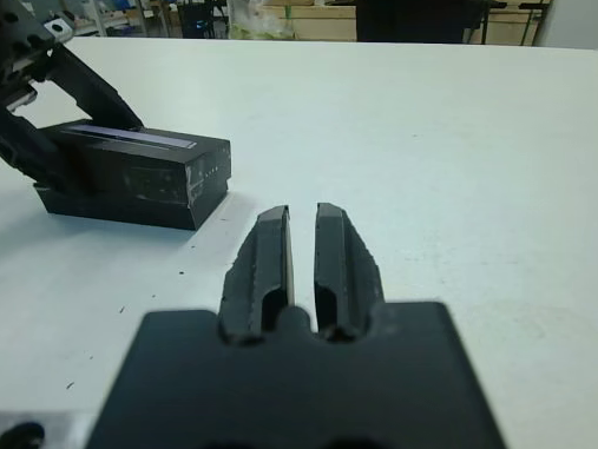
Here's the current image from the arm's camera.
| camera range to the spot at [300, 191] (mm) | 245 |
| the spot at [12, 84] distance from the spot at [479, 97] (mm) | 420 |
| closest between the spot at [12, 84] and the spot at [479, 97] | spot at [12, 84] |
| camera-nearest of the spot at [562, 144] and the spot at [392, 237] | spot at [392, 237] |
